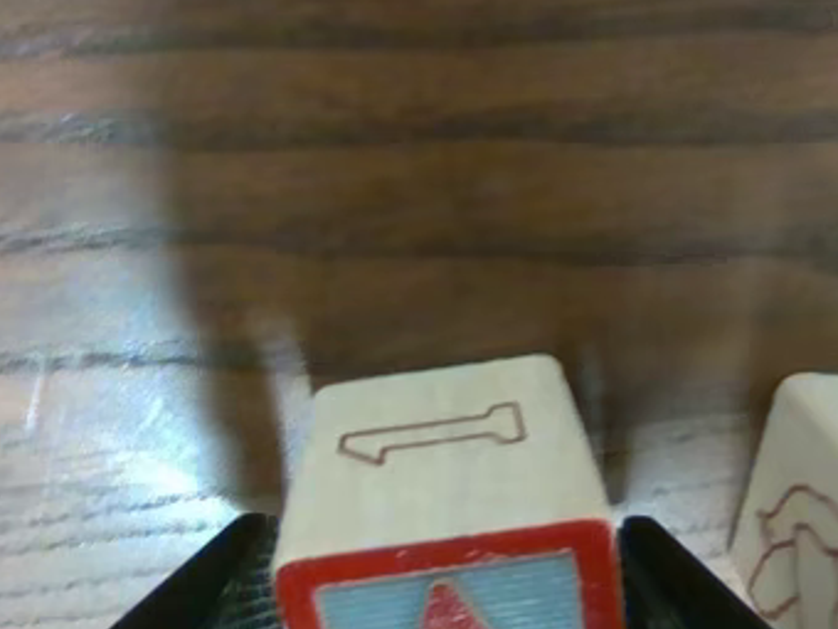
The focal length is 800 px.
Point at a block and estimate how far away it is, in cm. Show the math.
Pixel: (447, 571)
Endpoints: (277, 567), (610, 531)
Span in the image = √((610 − 277)² + (567 − 531)²) = 335 px
Physical span ≈ 2.9 cm
Depth = focal length × physical span / span in the image = 800 × 2.9 / 335 = 6.9 cm
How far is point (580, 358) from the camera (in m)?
0.095
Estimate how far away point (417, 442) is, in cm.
8.1
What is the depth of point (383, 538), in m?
0.069
